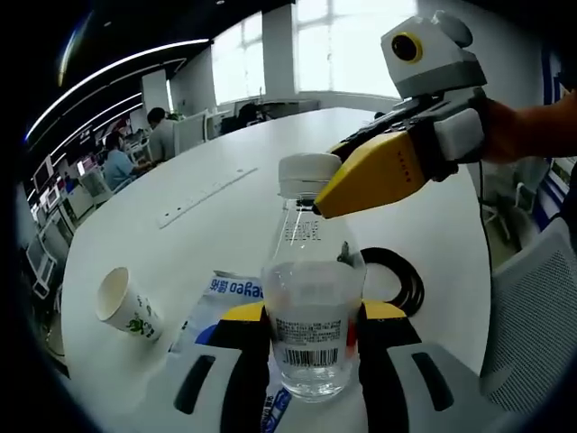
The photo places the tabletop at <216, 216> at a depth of 33.4 cm.
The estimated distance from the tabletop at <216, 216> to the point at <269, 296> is 29.4 cm.
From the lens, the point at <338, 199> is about 7.9 cm away.
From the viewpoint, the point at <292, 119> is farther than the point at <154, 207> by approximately 70.7 cm.
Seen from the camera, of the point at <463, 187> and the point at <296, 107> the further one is the point at <296, 107>.
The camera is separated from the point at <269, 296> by 8.7 cm.
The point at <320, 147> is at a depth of 60.1 cm.
